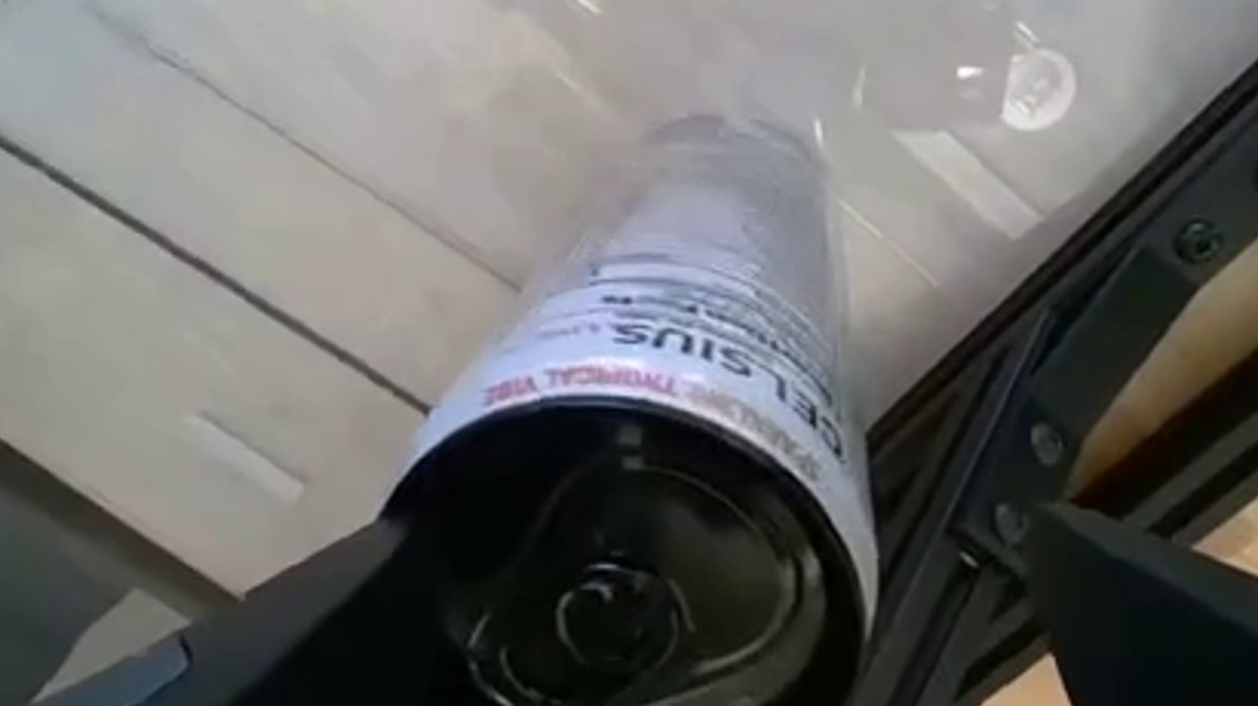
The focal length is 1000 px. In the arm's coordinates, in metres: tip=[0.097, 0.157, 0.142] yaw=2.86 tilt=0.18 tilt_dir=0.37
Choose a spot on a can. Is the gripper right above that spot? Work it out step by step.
Can: at (633, 480)
Spot straight below the gripper: (754, 544)
Gap right in the image ≈ -0.013 m
Gap up in the image ≈ 0.009 m
Image right, in the arm's axes = (cos(yaw), sin(yaw)) = (cos(2.86), sin(2.86)) = (-0.961, 0.278)
Image up, in the arm's axes = (-sin(yaw), cos(yaw)) = (-0.278, -0.961)
Move = gap right × image right + gap up × image up = -0.013 × (-0.961, 0.278) + 0.009 × (-0.278, -0.961) = (0.010, -0.012) m
Target = tip + move = (0.097, 0.157) + (0.010, -0.012) = (0.107, 0.145) m
Length of the move = √(0.010² + (-0.012)²) = 0.016 m
Lined up (within 0.02 m)? 0.016 < 0.02, so yes
